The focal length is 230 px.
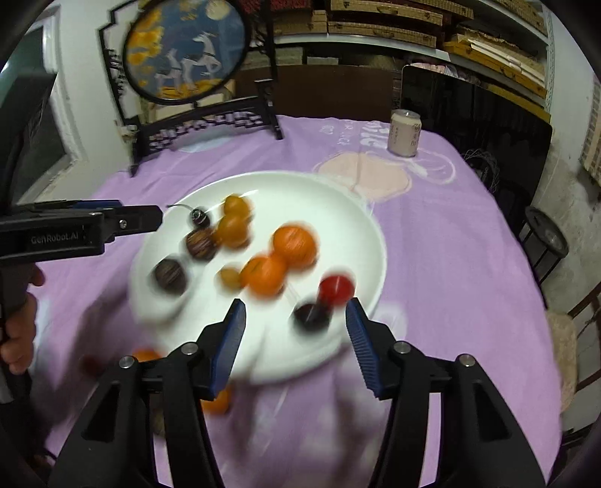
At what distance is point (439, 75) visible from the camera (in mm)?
667

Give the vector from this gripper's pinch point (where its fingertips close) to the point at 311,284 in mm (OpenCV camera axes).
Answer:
(12, 0, 82)

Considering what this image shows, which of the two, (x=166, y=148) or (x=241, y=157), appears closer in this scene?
(x=241, y=157)

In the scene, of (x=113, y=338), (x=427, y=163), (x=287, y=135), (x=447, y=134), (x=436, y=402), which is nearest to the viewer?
(x=436, y=402)

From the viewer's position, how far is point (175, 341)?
0.16 m

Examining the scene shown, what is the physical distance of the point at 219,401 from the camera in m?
0.13

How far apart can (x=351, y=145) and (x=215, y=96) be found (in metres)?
1.00

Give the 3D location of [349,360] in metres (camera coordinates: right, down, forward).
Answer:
(0.042, 0.093, 0.165)

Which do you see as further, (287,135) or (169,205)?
(287,135)

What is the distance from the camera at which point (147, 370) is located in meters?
0.06

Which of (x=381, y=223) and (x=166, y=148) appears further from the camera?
(x=166, y=148)

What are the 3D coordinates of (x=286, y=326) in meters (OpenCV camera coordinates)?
(-0.010, 0.067, 0.185)

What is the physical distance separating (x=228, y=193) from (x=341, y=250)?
166 millimetres

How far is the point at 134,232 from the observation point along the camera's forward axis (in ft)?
0.41

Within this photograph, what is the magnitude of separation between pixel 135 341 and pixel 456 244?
14.71 inches

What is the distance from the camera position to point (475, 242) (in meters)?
0.23

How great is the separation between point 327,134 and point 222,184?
1.014 feet

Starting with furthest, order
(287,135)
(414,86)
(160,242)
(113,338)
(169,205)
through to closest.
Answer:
(414,86)
(287,135)
(169,205)
(160,242)
(113,338)

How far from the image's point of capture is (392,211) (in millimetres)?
282

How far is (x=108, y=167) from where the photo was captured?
994 mm

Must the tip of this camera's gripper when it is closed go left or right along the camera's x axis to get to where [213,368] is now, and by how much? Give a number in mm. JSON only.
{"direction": "left", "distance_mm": 30}

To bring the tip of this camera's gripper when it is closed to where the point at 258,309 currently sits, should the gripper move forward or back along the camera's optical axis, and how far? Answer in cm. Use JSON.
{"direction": "forward", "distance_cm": 6.7}

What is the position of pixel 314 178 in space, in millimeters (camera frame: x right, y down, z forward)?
(22, -86, 287)

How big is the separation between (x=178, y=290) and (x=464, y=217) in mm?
370

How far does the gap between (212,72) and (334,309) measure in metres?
0.54

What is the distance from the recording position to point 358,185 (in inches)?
12.90

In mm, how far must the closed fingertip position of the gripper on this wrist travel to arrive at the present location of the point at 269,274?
66
